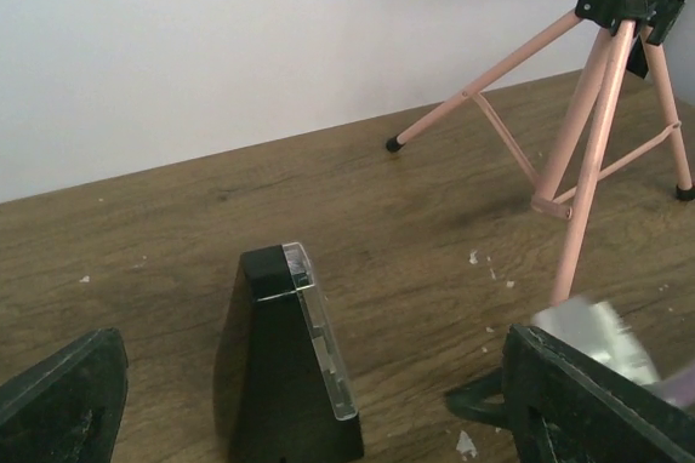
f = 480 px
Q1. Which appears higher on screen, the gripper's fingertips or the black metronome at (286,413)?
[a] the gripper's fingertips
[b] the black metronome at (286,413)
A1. [a] the gripper's fingertips

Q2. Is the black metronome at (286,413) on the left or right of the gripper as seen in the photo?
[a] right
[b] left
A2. [b] left

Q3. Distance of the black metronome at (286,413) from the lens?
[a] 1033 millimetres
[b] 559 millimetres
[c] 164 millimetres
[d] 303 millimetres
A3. [d] 303 millimetres

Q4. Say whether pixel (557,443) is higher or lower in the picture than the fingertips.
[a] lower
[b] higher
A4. [a] lower

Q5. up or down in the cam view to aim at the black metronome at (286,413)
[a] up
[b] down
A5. [b] down

